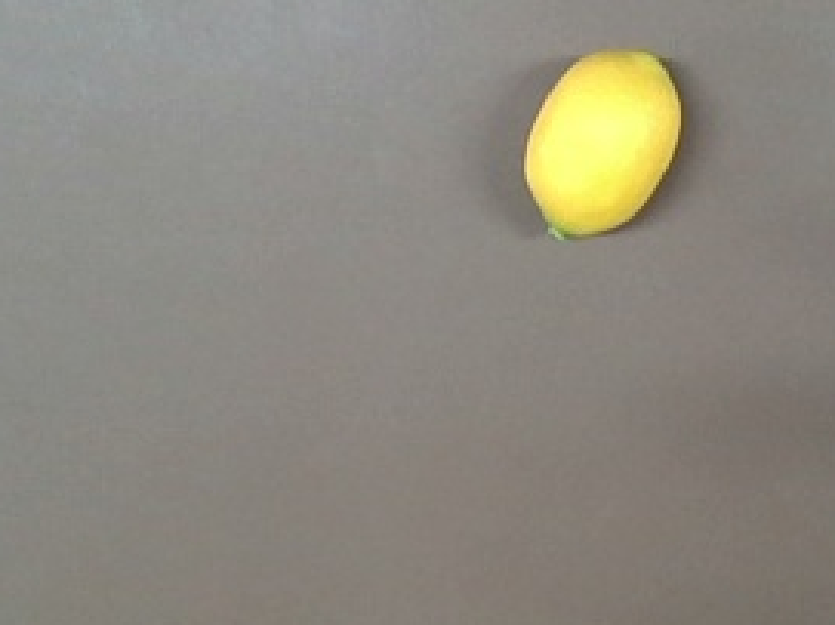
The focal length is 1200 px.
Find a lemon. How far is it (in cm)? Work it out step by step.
Location: (611, 118)
Edge pixels: (555, 235), (646, 53)
Span in pixels = √((646 − 555)² + (235 − 53)²) = 203 px
Physical span ≈ 9.1 cm
Depth = focal length × physical span / span in pixels = 1200 × 9.1 / 203 = 53.8 cm
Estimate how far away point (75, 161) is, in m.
0.590
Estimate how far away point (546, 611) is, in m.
0.626
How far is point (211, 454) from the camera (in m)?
0.617
